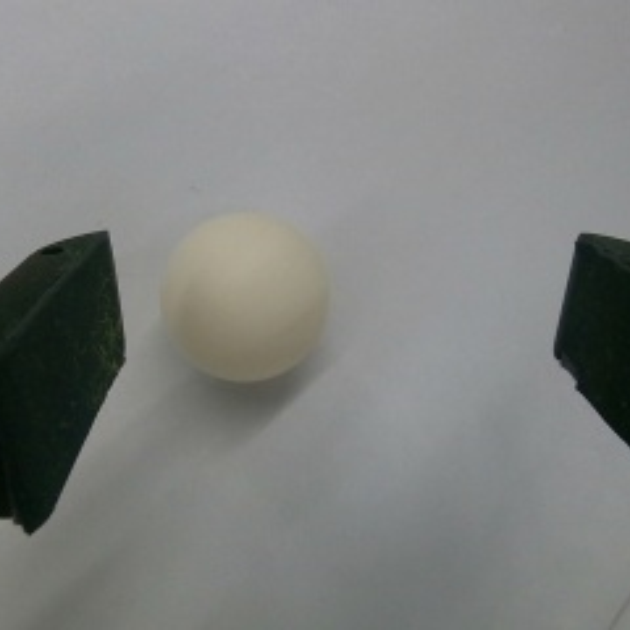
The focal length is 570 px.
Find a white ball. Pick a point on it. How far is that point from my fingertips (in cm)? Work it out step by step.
Where the fingertips would meet: at (329, 290), depth ≈ 10.8 cm
White ball: at (245, 287), depth ≈ 12.1 cm
Ahead = object depth - fingertip depth = 12.1 - 10.8 = 1.3 cm
Right of the fingertips ≈ -1.7 cm
Down from the fingertips ≈ -0.1 cm
Straight-line distance = √(ahead² + right² + down²) = √(1.3² + (-1.7)² + (-0.1)²) = 2.1 cm
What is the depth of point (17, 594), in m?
0.120
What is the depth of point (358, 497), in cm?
14.2
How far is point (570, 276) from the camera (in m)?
0.102
